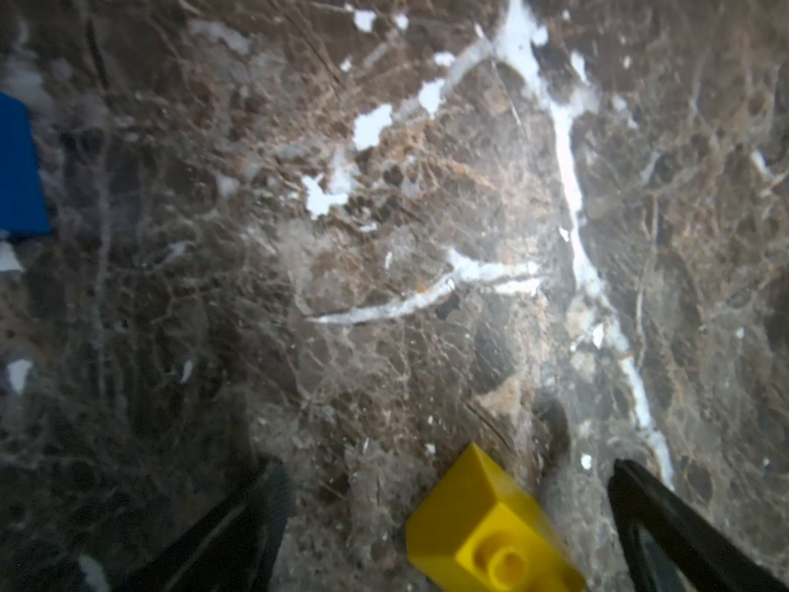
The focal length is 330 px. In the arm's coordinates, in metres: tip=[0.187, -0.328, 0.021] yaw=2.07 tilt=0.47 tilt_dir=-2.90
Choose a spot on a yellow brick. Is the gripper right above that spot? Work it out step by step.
Yellow brick: at (485, 529)
Going straight down, the gripper lands at: (443, 471)
Offset right in the image: about 0.008 m
Offset up in the image: about -0.002 m
Image right, in the arm's axes = (cos(yaw), sin(yaw)) = (cos(2.07), sin(2.07)) = (-0.479, 0.878)
Image up, in the arm's axes = (-sin(yaw), cos(yaw)) = (-0.878, -0.479)
Move = offset right * image right + offset up * image up = 0.008 * (-0.479, 0.878) + (-0.002) * (-0.878, -0.479) = (-0.002, 0.008) m
Goal = tip + move = (0.187, -0.328) + (-0.002, 0.008) = (0.185, -0.320) m
Distance to move = sqrt((-0.002)^2 + 0.008^2) = 0.008 m
Lined up (within 0.02 m)? 0.008 < 0.02, so yes
